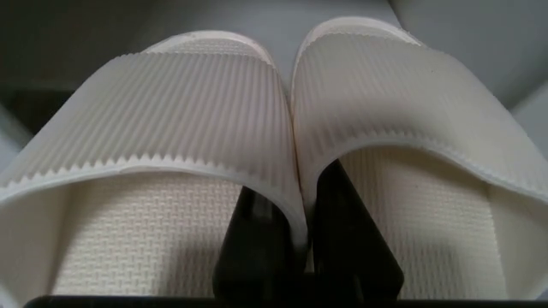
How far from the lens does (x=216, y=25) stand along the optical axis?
0.250m

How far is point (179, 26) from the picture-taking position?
0.803ft

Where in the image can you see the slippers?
(171, 128)
